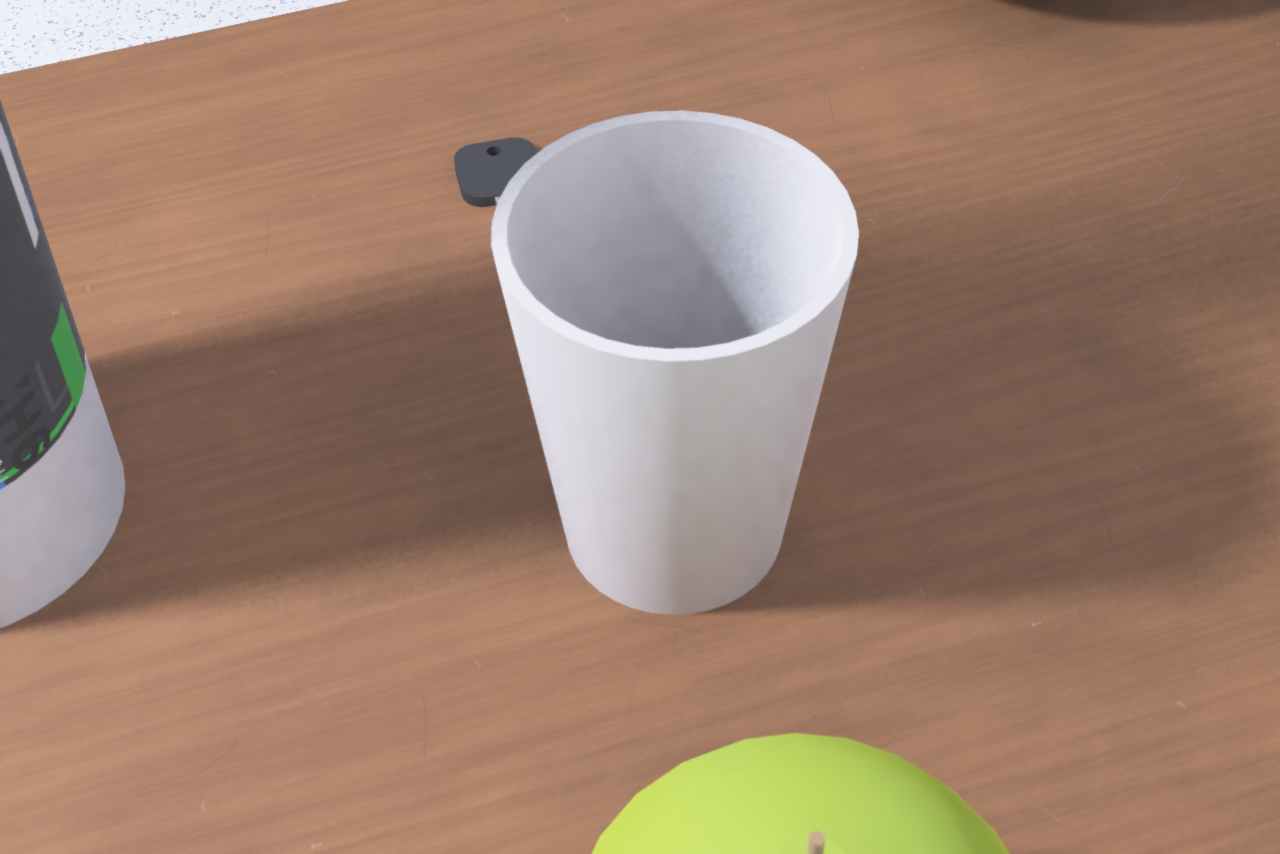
direct distance the cup at (674,273)–the spot at (30,450) (cm): 14.1
the spot at (954,647) vs the spot at (1064,39) closest: spot at (954,647)
camera range to the cup at (674,273) (cm): 41.2
real distance the spot at (754,276) to the spot at (1064,39) (cm): 19.5
